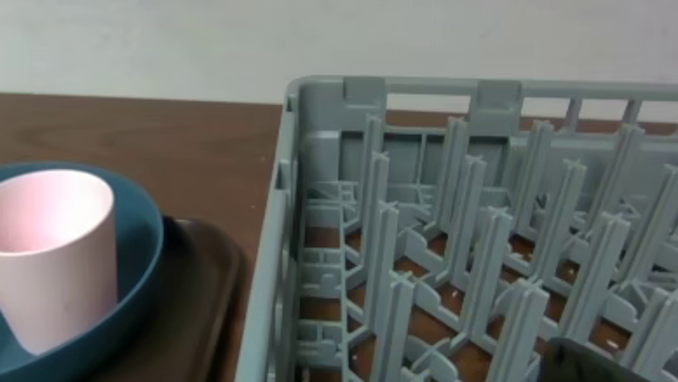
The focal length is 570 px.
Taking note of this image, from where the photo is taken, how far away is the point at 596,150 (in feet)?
1.428

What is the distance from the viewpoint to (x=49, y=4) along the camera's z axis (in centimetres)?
54.3

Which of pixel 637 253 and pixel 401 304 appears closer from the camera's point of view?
pixel 401 304

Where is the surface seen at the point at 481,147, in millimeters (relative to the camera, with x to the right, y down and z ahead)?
(98, -31, 419)

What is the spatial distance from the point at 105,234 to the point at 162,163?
0.232m

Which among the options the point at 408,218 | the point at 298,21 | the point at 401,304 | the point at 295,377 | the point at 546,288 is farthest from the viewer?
the point at 298,21

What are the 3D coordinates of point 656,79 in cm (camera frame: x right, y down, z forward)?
(29.1, -10.4, 57.5)

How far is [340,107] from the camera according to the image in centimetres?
39.6

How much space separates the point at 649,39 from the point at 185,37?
17.07 inches

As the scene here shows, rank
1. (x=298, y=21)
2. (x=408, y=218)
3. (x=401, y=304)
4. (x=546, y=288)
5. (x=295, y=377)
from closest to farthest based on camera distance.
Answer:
(x=401, y=304) → (x=295, y=377) → (x=546, y=288) → (x=408, y=218) → (x=298, y=21)

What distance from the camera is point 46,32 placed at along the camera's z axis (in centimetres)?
55.9

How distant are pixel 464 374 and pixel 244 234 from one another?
0.175 meters

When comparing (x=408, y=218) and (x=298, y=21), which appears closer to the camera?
(x=408, y=218)

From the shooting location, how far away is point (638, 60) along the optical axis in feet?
1.854

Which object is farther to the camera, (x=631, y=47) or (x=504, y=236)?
(x=631, y=47)

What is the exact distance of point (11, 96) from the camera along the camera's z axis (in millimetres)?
590

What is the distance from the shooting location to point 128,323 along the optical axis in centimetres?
28.4

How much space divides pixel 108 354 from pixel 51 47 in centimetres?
41.9

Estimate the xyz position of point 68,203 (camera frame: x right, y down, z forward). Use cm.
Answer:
(-14.7, 0.7, 29.0)

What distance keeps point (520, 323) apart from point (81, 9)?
51.1 cm

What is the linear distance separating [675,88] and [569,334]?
0.647ft

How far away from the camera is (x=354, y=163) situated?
0.422 meters

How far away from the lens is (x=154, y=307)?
12.95 inches
